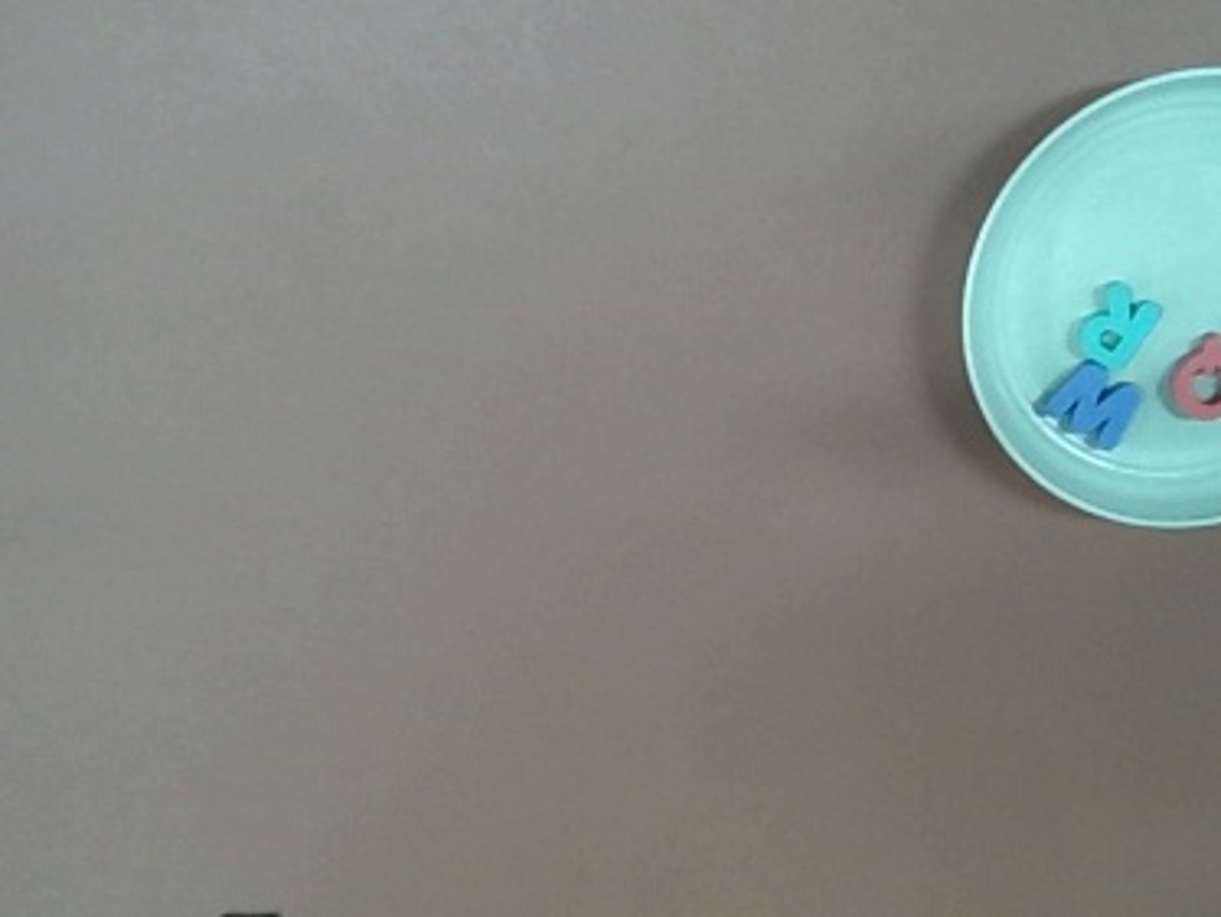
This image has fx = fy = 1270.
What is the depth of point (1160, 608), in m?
0.62
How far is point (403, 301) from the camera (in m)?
0.59
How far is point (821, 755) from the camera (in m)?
0.66
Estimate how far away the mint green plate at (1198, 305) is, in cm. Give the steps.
True span ~ 19.7 cm
Opposite edges: (1198, 70), (1198, 523)
Apparent span = 523 - 70 = 453 px
Distance = focal length * true span / apparent span = 1270 * 19.7 / 453 = 55.2 cm
